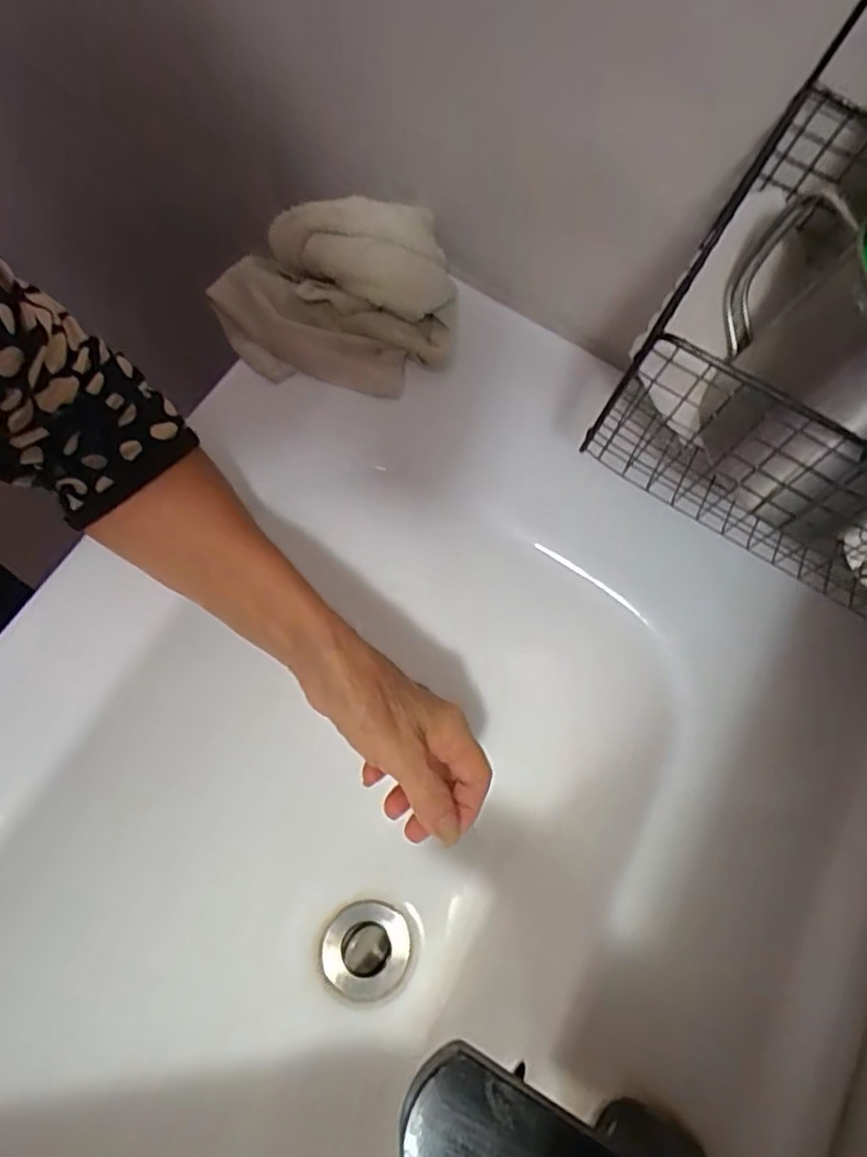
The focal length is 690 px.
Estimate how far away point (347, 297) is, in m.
0.40
